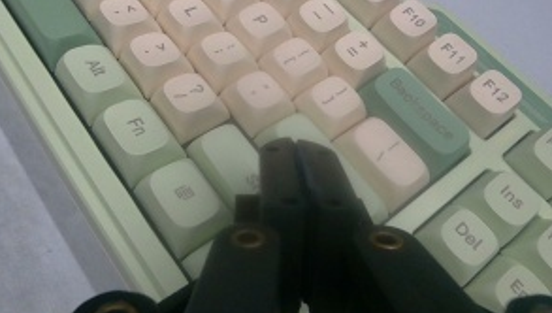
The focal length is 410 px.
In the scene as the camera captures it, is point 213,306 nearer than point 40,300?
Yes

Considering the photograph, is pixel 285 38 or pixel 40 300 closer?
pixel 40 300

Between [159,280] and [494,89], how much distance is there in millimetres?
119

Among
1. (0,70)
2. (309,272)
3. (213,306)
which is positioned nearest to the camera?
(213,306)

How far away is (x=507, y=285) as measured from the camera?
10.6cm

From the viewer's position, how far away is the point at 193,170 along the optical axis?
107 millimetres

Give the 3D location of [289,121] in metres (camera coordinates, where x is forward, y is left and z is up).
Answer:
(0.121, -0.004, 0.010)

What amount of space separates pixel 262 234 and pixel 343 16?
9.8cm

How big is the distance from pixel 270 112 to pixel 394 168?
0.040 meters

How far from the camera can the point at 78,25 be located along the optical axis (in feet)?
0.405

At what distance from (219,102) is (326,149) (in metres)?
0.040

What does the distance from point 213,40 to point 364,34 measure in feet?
0.167

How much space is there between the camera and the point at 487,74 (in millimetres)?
138

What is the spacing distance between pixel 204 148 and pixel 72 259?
2.00 inches

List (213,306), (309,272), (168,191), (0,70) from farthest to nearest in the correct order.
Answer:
(0,70) > (168,191) > (309,272) > (213,306)

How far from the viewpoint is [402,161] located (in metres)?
0.121

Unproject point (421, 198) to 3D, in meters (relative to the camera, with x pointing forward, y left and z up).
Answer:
(0.123, -0.043, -0.013)

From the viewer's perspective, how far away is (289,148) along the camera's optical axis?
0.096 meters

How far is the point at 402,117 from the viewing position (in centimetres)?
12.8

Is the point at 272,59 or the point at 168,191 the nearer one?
the point at 168,191

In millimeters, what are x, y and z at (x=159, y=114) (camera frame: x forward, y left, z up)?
(118, 34, 12)

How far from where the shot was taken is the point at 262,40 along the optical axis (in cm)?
13.6

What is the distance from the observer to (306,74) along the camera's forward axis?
5.17 inches
